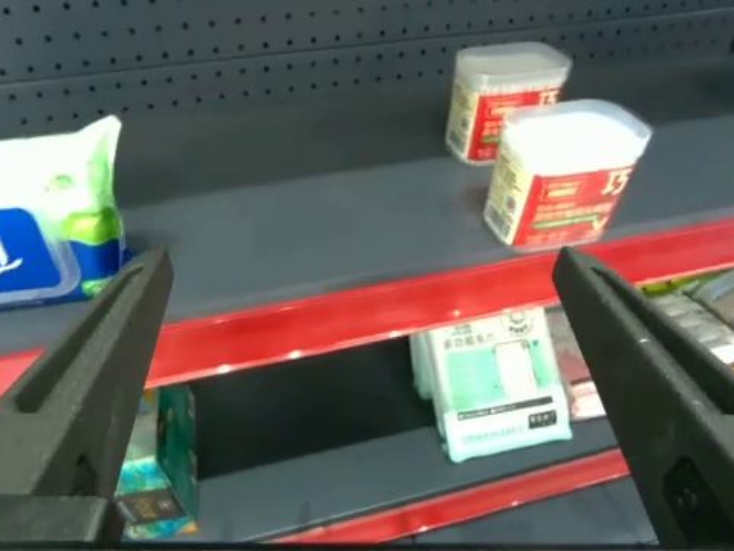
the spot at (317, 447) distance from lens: 0.682 m
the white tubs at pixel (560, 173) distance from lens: 0.322 m
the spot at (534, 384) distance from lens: 0.705 m
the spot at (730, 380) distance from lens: 0.092 m
